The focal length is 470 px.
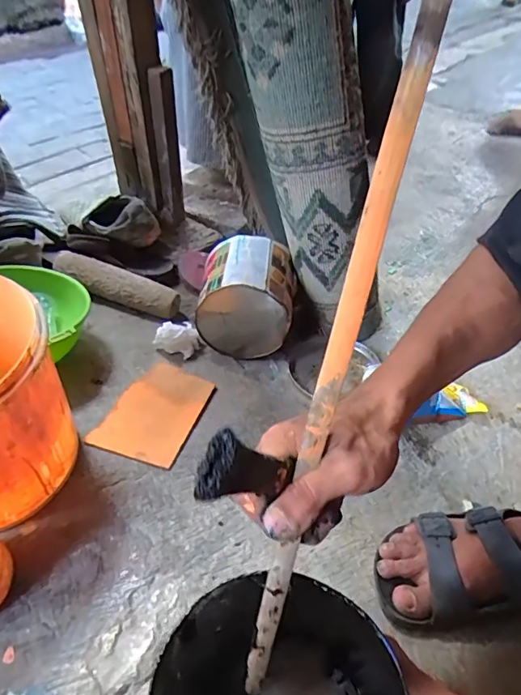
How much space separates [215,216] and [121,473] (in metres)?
0.65

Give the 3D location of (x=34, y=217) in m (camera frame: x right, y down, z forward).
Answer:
(-0.445, -0.255, 0.931)

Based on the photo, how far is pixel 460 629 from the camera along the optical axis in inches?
18.54

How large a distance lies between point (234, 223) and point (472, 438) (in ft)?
2.10

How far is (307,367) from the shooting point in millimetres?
784

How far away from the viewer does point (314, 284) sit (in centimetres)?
77.5

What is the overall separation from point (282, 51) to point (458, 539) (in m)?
0.59

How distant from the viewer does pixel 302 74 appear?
22.63 inches

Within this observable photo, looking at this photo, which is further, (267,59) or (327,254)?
(327,254)

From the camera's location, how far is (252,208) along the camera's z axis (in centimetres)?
92.6

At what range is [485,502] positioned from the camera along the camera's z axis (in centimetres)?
61.4

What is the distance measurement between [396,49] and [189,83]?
25.63 inches

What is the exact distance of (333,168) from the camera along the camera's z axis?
0.65 m

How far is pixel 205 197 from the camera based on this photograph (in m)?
1.11

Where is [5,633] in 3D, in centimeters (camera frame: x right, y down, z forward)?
(-23.8, 26.7, 44.2)

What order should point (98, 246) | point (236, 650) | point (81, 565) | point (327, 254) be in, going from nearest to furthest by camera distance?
1. point (236, 650)
2. point (81, 565)
3. point (327, 254)
4. point (98, 246)

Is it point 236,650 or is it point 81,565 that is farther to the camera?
point 81,565

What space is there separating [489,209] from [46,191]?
1150 millimetres

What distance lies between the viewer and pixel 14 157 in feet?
4.54

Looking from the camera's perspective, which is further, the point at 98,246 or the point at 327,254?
the point at 98,246

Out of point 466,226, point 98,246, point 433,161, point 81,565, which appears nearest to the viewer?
point 81,565

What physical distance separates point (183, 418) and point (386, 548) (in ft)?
1.01

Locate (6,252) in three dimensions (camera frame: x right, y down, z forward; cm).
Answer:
(-41.8, -15.7, 78.1)
